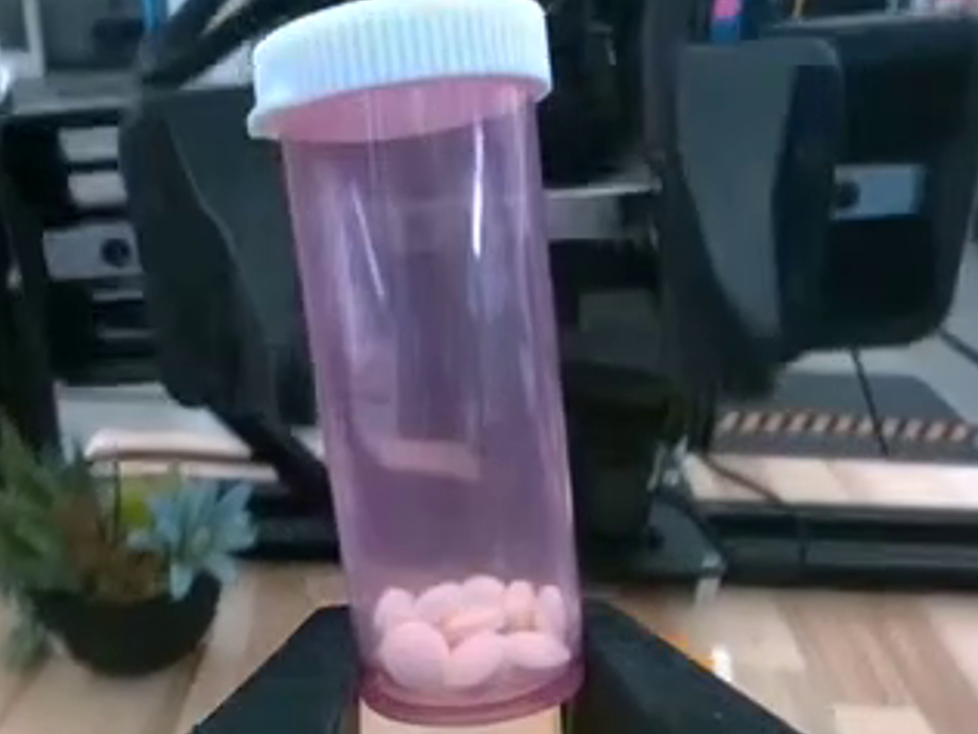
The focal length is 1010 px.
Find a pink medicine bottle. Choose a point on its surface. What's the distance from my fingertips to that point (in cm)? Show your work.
Where the fingertips would meet: pixel (451, 652), depth ≈ 10.9 cm
Pink medicine bottle: pixel (428, 351), depth ≈ 9.0 cm
Ahead = object depth − fingertip depth = 9.0 − 10.9 = -1.9 cm
Right of the fingertips ≈ -0.4 cm
Down from the fingertips ≈ -3.0 cm
Straight-line distance = √(ahead² + right² + down²) = √((-1.9)² + (-0.4)² + (-3.0)²) = 3.6 cm
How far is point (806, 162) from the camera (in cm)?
16.9
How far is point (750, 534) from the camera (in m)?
0.600
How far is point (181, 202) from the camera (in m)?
0.177
